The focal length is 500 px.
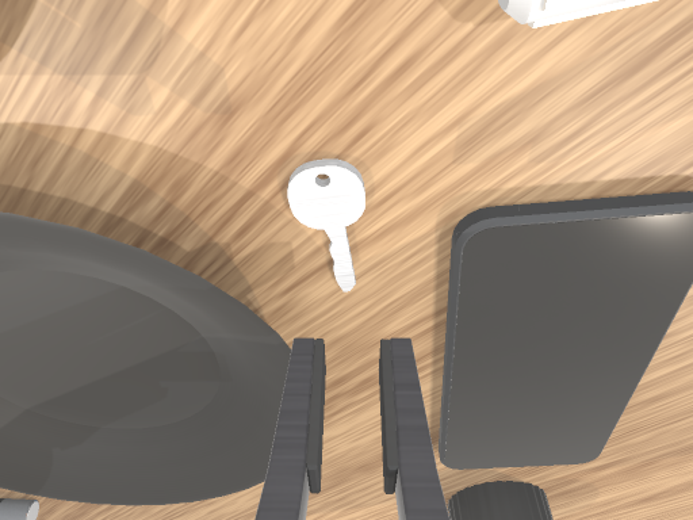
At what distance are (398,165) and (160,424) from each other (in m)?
0.156

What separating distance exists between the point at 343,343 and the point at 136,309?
0.234ft

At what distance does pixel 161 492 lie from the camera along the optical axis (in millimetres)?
222

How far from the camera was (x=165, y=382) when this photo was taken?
0.190 metres

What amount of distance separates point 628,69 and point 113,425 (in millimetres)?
223

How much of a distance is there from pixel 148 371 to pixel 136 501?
8.0cm

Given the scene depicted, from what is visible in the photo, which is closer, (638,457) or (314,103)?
(314,103)

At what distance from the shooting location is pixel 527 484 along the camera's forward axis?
26.2 centimetres

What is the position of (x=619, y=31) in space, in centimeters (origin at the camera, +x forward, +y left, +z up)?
(10.7, -5.9, 4.9)

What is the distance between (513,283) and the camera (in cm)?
14.8

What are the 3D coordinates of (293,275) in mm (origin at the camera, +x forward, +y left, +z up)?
(157, 17, -5)

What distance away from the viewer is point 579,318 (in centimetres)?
15.9

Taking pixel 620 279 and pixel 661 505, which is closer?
pixel 620 279

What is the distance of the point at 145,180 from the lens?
0.132 meters

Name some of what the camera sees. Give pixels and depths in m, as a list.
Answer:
- key (329,207): 0.134 m
- phone (556,324): 0.161 m
- plate (127,374): 0.186 m

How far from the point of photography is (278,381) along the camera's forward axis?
16.8 centimetres

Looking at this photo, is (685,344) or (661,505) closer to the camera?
(685,344)

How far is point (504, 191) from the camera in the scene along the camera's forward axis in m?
0.135
